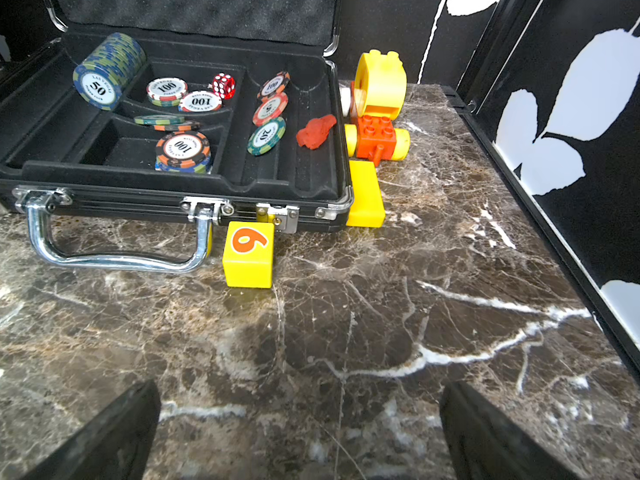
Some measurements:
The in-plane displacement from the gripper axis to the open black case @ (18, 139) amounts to 21.7 centimeters to the left and 4.4 centimeters up.
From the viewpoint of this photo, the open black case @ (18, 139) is 22.5 centimeters away.
